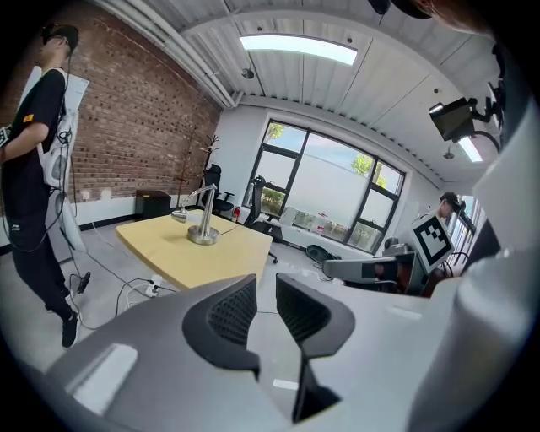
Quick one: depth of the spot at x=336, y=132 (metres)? approximately 2.26m
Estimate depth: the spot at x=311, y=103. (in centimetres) approximately 201cm
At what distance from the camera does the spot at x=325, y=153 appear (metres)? approximately 2.60m
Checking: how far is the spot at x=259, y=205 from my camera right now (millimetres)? approximately 1936mm
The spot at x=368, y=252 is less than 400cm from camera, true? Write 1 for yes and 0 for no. 1
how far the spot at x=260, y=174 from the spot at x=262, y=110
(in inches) approximately 58in
